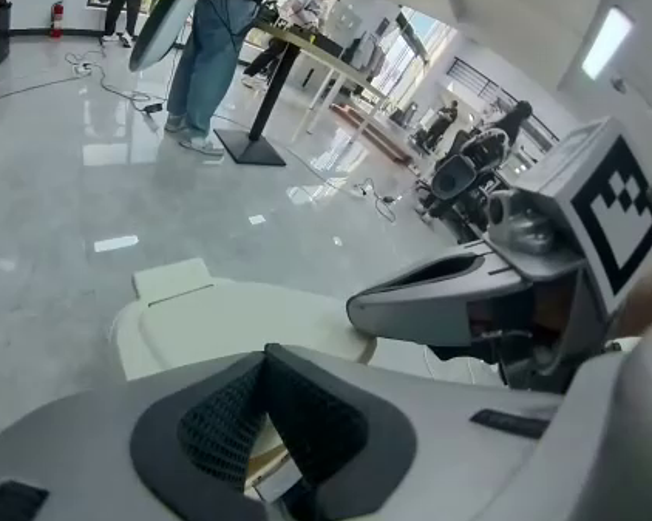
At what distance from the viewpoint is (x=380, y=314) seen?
0.141m

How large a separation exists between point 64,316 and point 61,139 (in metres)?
0.859

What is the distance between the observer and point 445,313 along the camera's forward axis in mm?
118

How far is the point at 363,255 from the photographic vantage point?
132.5 cm

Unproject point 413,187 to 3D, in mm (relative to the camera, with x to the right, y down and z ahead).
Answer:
(1205, -948, 3112)

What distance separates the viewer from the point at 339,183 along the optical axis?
5.689 ft

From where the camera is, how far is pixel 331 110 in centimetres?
372.7

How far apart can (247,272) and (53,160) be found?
37.24 inches

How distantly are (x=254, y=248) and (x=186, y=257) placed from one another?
27.7 cm

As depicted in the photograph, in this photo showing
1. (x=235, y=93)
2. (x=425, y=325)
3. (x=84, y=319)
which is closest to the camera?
(x=425, y=325)

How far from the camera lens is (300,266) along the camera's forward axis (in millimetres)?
985

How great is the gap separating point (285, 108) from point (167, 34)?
6.604 ft

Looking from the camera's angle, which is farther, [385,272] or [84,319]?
[385,272]

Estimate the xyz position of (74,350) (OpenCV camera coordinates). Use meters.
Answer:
(-0.578, 0.245, 0.344)

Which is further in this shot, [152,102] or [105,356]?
[152,102]

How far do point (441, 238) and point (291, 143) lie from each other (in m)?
1.770

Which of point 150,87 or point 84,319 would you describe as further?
point 150,87

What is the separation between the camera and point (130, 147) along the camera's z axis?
75.0 centimetres

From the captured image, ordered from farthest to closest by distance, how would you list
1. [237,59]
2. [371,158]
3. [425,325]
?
[371,158] → [237,59] → [425,325]

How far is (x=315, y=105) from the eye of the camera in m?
3.178

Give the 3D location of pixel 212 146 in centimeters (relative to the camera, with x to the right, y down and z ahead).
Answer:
(-57.9, -61.0, 104.0)

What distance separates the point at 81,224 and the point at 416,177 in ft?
13.723

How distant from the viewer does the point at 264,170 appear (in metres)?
1.259
